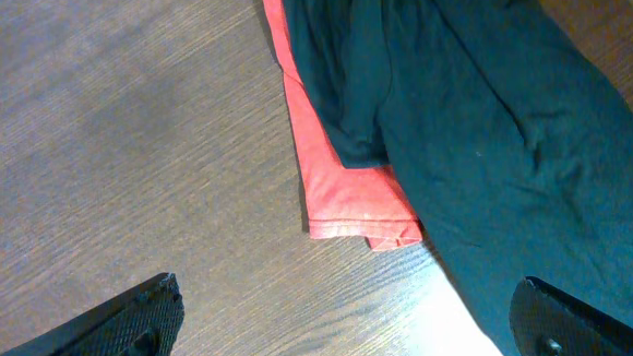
lateral and vertical fingertip move to the dark fabric garment at [456, 90] = right by 8.9 centimeters, up by 0.6 centimeters
camera depth of the red cloth at [357, 204] = 29.9 centimeters
gripper approach distance the dark fabric garment at [456, 90] = 21.6 centimeters
TCP lateral offset to the red cloth at [357, 204] = right by 0.8 centimeters
